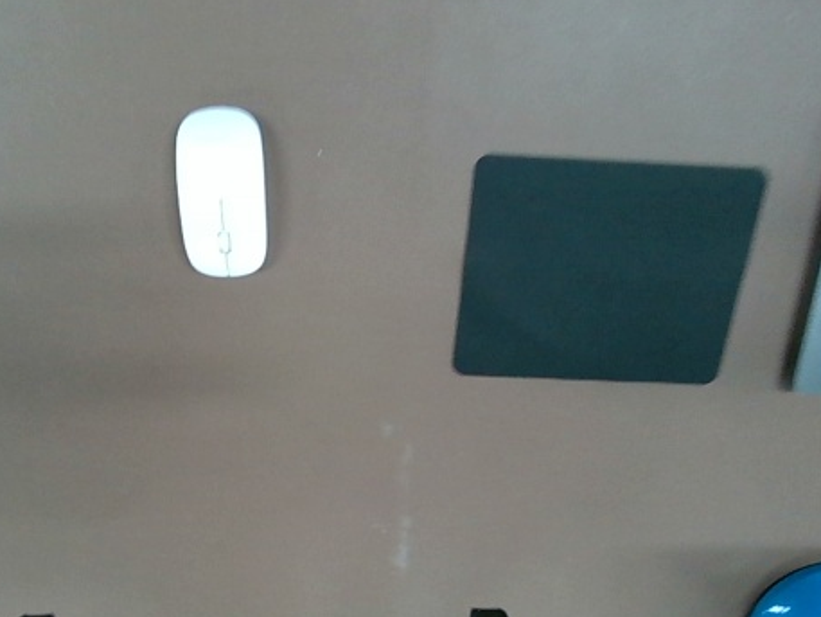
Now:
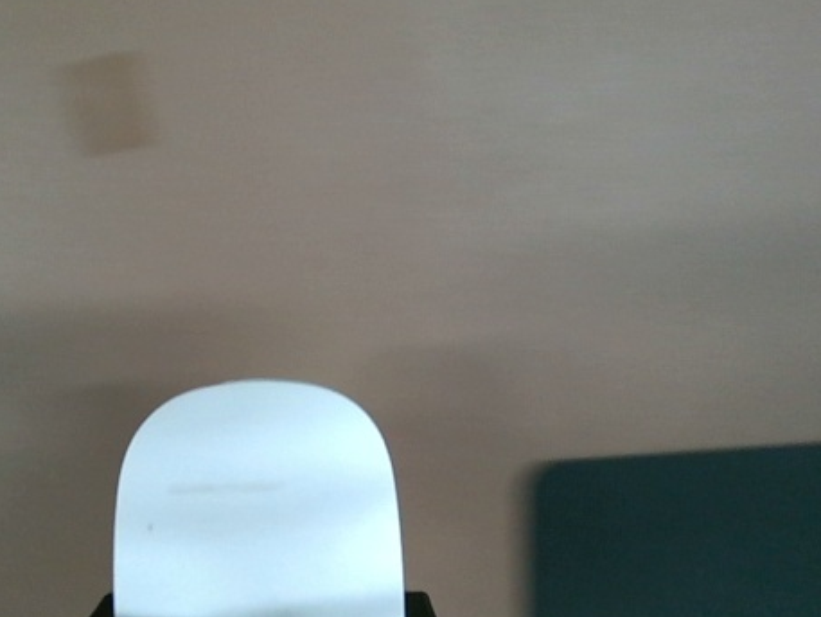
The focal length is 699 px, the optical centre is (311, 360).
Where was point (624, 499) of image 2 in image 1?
[534, 177]
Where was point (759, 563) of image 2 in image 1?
[602, 223]
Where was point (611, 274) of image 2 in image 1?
[542, 47]
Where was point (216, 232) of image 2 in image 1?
[338, 2]
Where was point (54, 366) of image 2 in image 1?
[248, 68]
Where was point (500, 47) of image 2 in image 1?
out of view
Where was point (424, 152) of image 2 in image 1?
out of view
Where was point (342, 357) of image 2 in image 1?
[395, 79]
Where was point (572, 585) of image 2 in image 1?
[501, 223]
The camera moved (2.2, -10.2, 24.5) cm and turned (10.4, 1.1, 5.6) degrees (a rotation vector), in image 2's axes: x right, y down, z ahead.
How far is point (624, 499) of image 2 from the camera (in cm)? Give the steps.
Match in image 1: (534, 177)
Lens distortion: small
Corrected for the turn = (534, 177) rotated by (-10.4, -1.1, -5.6) degrees = (500, 289)
Disparity in y = 289 − 499 = -210 px
Pixels from centre = 289 − 360 = -71 px
Depth = (focal length × move down − pixels from centre × move ahead) / disparity = (699 × (-10.2) − (-71) × 24.5) / (-210) = (-7129.8 − (-1739.5)) / (-210) = -5390.3 / (-210) = 25.7 cm
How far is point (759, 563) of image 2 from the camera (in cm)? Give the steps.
Match in image 1: (602, 223)
Lens distortion: small
Corrected for the turn = (602, 223) rotated by (-10.4, -1.1, -5.6) degrees = (572, 326)
Disparity in y = 326 − 563 = -237 px
Pixels from centre = 326 − 360 = -34 px
Depth = (focal length × move down − pixels from centre × move ahead) / disparity = (699 × (-10.2) − (-34) × 24.5) / (-237) = (-7129.8 − (-833)) / (-237) = -6296.8 / (-237) = 26.6 cm
